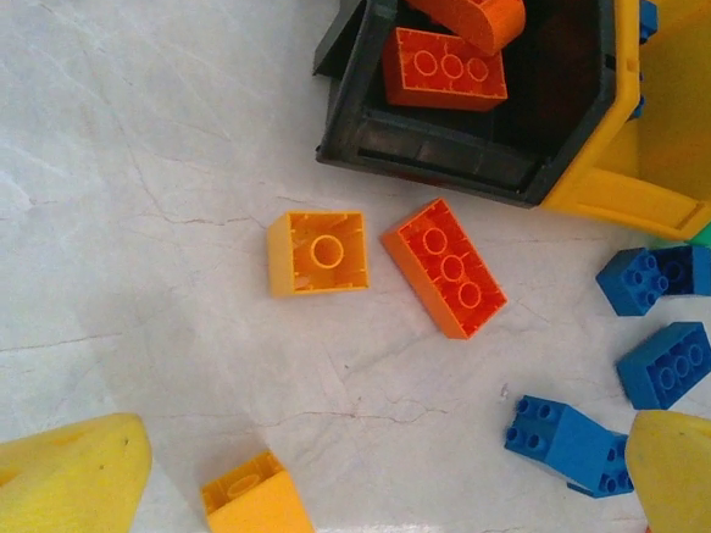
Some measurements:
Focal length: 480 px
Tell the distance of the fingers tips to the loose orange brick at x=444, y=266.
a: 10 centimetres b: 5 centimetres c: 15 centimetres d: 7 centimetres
c: 15 centimetres
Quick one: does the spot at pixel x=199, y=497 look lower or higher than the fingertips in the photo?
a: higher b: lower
b: lower
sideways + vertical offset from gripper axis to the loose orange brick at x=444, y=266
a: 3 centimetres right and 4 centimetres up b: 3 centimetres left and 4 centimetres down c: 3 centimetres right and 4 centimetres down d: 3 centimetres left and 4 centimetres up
c: 3 centimetres right and 4 centimetres down
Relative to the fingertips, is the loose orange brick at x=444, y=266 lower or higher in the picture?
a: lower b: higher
b: higher
